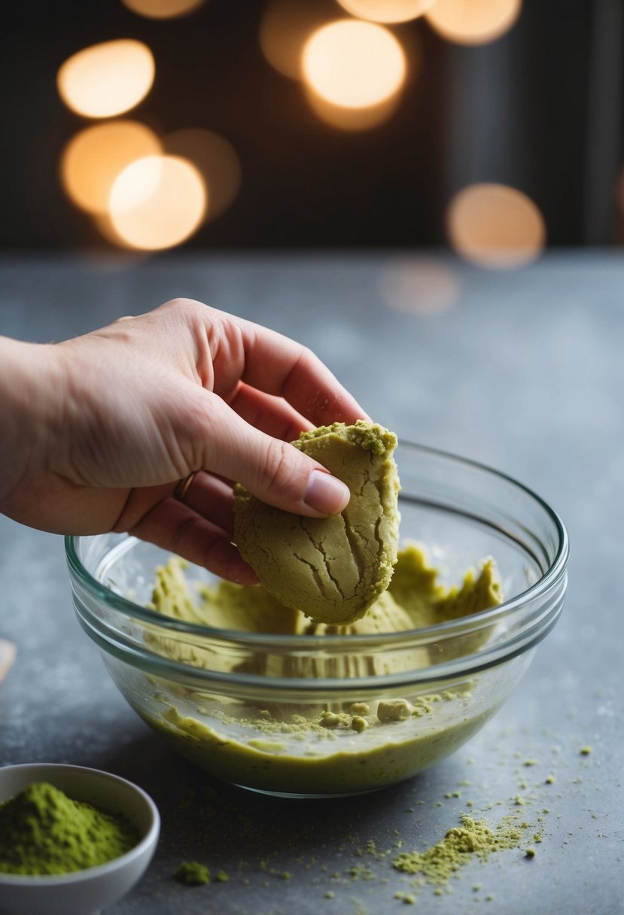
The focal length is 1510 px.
width across the clear glass bowl located at column 333, row 673: 18 cm
the piece of dough held in hand - width: 7 cm
the piece of dough held in hand depth from viewpoint: 63 cm
